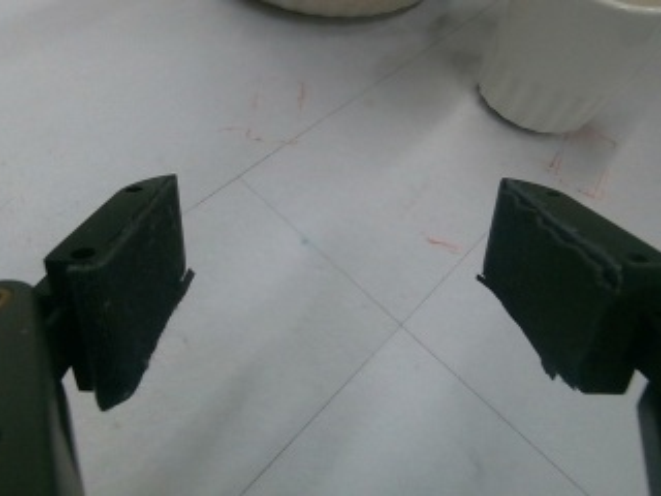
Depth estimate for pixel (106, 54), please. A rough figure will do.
I'd say 8 inches.
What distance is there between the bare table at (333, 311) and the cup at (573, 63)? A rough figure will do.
approx 6 inches
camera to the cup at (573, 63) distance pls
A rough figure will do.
It's roughly 7 inches from the lens.
